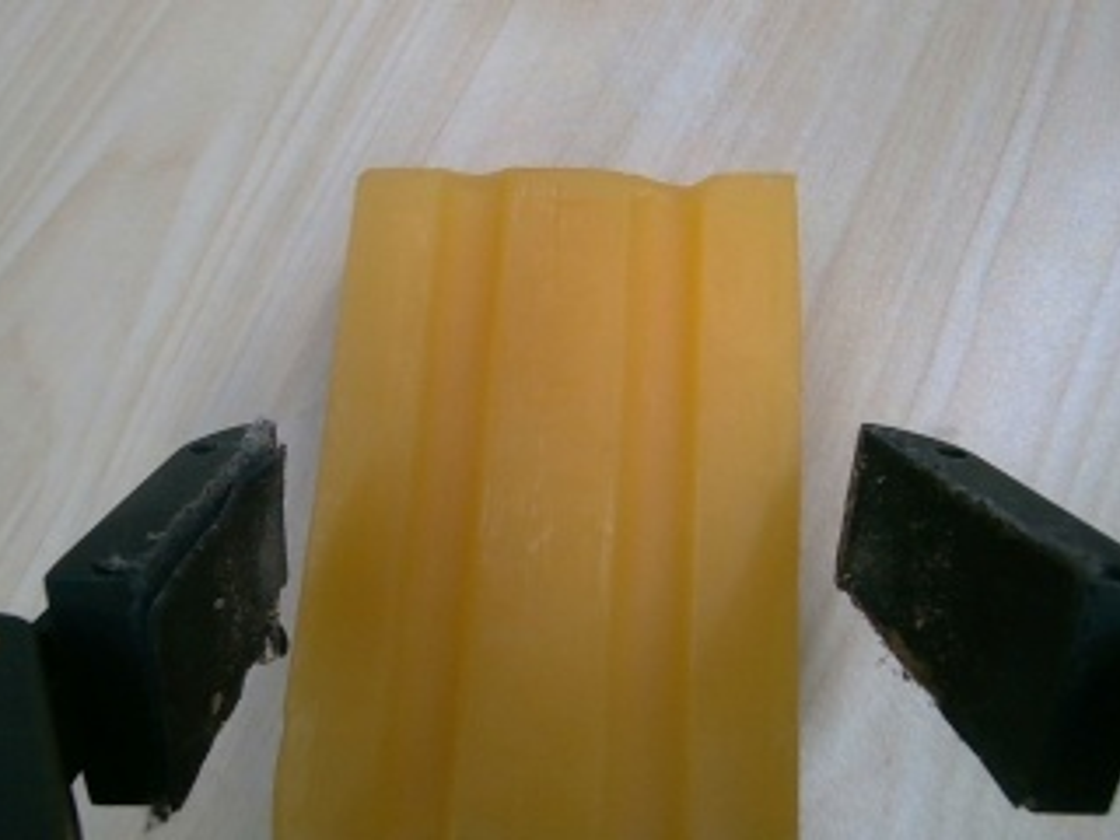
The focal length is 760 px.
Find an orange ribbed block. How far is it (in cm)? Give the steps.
Position in the image: (544, 656)
Edge pixels: (315, 504), (794, 508)
Size in the image = √((794 - 315)² + (508 - 504)²) = 479 px
Real size ≈ 7.0 cm
Distance from the camera = focal length · real size / size in the image = 760 · 7.0 / 479 = 11.1 cm
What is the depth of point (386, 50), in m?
0.167
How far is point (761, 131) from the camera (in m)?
0.152
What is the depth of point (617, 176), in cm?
12.2
